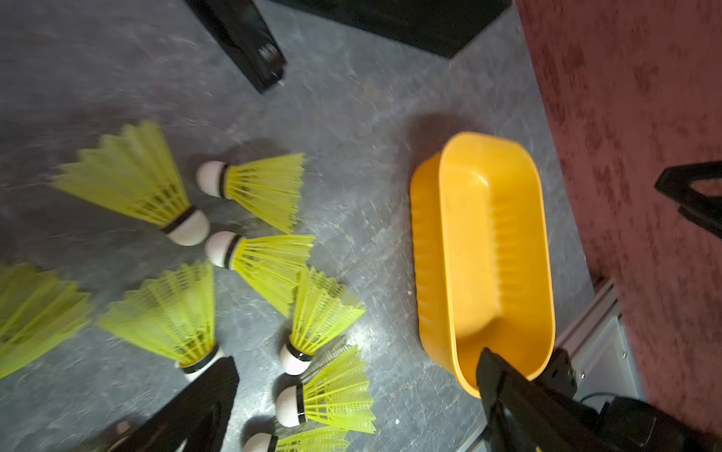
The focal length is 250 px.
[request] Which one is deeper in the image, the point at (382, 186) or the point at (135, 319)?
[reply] The point at (382, 186).
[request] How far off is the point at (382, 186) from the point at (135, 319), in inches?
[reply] Roughly 9.2 inches.
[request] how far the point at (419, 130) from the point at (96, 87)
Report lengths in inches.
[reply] Roughly 11.8 inches.
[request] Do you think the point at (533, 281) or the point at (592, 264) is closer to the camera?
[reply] The point at (533, 281).
